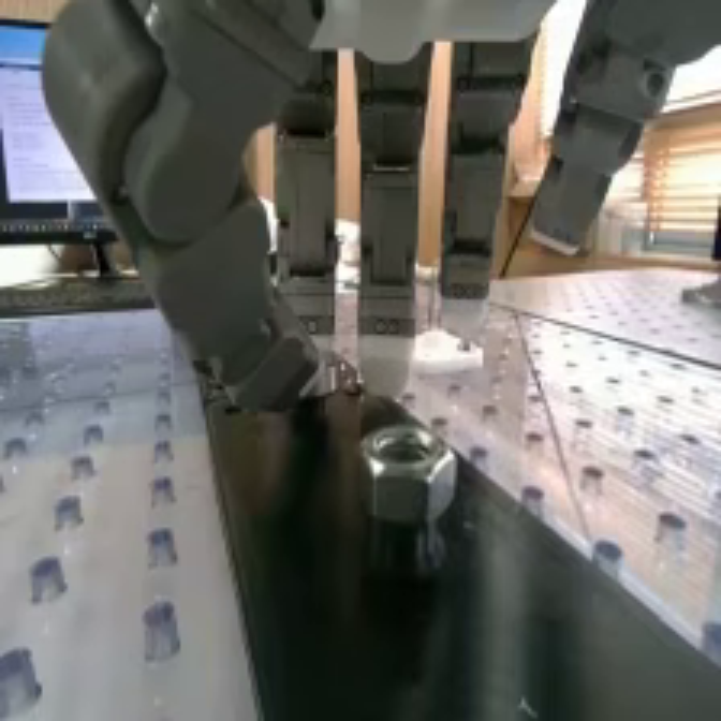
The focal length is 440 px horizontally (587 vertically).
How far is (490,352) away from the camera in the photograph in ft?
0.827

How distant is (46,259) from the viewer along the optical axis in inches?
47.51

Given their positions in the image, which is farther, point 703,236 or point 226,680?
point 703,236

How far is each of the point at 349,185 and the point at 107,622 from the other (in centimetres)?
259.6

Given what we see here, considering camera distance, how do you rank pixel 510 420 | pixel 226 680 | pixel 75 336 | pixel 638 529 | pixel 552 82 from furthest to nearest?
pixel 552 82, pixel 75 336, pixel 510 420, pixel 638 529, pixel 226 680

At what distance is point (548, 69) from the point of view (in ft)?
10.259

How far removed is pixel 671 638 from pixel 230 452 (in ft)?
0.371

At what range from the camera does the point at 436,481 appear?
0.275ft

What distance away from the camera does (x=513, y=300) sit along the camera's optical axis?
1.331 feet

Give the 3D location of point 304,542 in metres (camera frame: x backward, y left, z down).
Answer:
(-0.099, 0.014, 0.031)

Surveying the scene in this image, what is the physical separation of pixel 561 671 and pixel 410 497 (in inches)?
1.26

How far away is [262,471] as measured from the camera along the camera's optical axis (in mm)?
126

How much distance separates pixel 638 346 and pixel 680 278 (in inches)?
13.35

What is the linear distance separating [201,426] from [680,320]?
13.42 inches

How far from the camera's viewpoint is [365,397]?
0.151 metres

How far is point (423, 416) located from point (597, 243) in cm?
288.5

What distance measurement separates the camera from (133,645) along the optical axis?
3.33 inches

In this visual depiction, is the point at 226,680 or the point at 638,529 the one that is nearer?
the point at 226,680

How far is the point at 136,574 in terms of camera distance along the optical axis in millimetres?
101

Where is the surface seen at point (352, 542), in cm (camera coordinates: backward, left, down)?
(-9.8, 0.3, 3.1)

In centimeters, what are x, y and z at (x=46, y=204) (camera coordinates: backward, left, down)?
(-86.7, 63.2, -23.1)

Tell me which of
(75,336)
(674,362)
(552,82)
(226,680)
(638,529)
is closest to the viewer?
(226,680)
